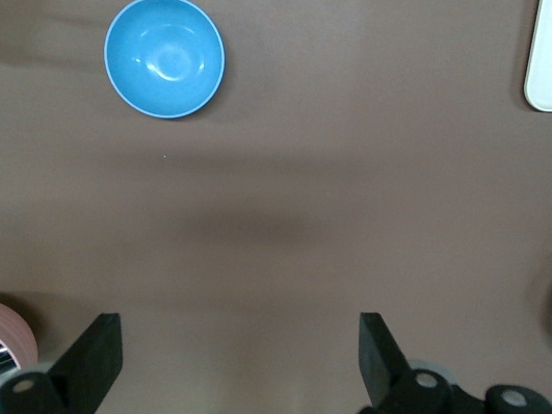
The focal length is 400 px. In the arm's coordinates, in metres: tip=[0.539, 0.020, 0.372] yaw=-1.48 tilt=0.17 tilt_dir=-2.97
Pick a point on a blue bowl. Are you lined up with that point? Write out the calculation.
Blue bowl: at (163, 45)
Spot straight below the gripper: (255, 142)
Gap right in the picture ≈ -0.108 m
Gap up in the picture ≈ 0.124 m
Picture right, in the arm's axes = (cos(yaw), sin(yaw)) = (cos(-1.48), sin(-1.48)) = (0.091, -0.996)
Picture up, in the arm's axes = (-sin(yaw), cos(yaw)) = (0.996, 0.091)
Move = gap right * picture right + gap up * picture up = -0.108 * (0.091, -0.996) + 0.124 * (0.996, 0.091) = (0.114, 0.119) m
Target = tip + move = (0.539, 0.020) + (0.114, 0.119) = (0.653, 0.139) m
Distance to move = sqrt(0.114^2 + 0.119^2) = 0.165 m
Lined up (within 0.02 m)? 0.165 >= 0.02, so no
